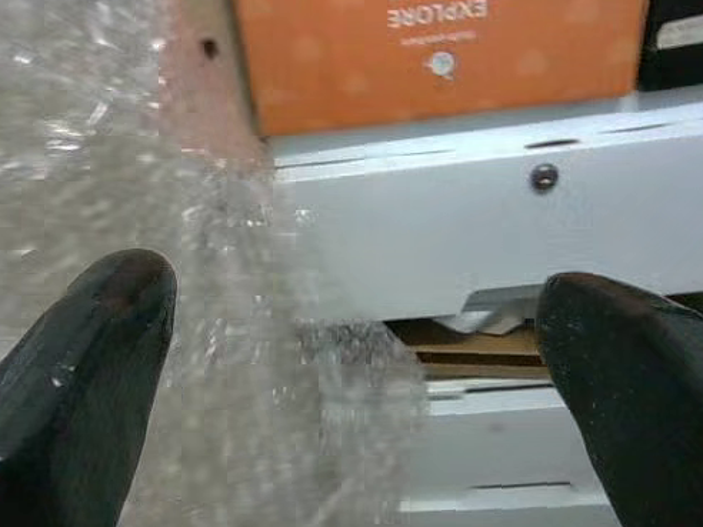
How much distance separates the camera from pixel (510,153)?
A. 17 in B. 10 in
A
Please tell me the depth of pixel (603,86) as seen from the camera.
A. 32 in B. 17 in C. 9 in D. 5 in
B
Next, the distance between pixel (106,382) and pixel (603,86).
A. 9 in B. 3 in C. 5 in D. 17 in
D
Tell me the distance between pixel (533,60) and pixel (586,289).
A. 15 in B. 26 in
A
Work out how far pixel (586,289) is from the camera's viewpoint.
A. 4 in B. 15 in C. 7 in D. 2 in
A
